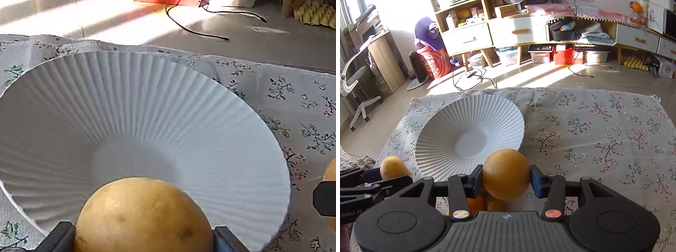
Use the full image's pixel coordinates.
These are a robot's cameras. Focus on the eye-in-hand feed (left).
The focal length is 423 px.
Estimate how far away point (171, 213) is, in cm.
11.3
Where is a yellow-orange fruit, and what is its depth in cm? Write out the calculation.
Location: (143, 241)
Edges: (74, 243), (213, 243)
Size in the image = 213 - 74 = 139 px
True size ~ 3.9 cm
Depth = focal length * true size / size in the image = 423 * 3.9 / 139 = 11.9 cm
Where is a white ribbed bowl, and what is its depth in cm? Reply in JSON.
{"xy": [65, 111], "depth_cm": 24.6}
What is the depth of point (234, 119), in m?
0.265
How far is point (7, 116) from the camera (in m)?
0.215
